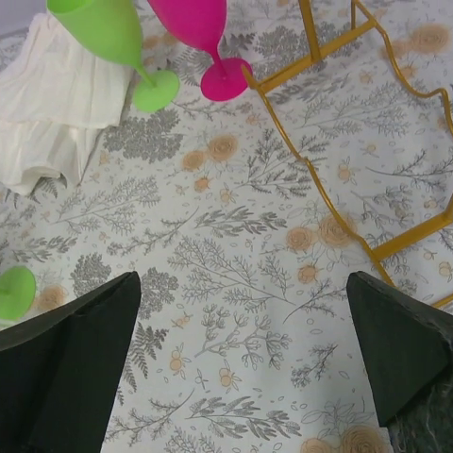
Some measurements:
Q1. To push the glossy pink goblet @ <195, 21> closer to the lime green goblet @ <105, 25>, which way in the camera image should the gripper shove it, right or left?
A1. Left

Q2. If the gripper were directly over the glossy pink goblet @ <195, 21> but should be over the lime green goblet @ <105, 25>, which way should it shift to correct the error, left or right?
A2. Left

